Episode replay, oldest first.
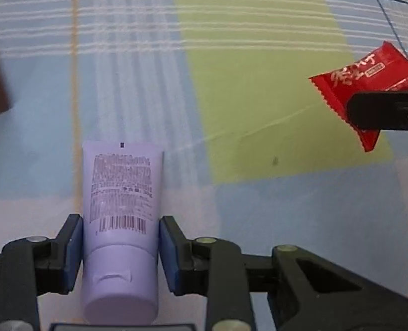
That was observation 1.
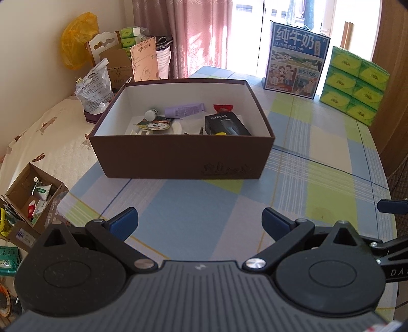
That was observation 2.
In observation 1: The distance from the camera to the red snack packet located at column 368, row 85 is sixteen centimetres.
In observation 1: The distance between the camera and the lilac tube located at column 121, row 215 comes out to fourteen centimetres.
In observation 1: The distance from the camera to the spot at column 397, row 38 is thirty-two centimetres.
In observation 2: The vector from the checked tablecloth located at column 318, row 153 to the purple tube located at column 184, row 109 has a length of thirty-nine centimetres.
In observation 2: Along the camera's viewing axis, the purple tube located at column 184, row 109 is fifty-two centimetres out.
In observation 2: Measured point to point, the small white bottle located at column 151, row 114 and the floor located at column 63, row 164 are sixty-five centimetres apart.
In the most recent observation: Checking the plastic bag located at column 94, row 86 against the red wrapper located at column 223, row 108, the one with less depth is the red wrapper.
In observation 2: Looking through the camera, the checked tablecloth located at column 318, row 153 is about forty-five centimetres away.
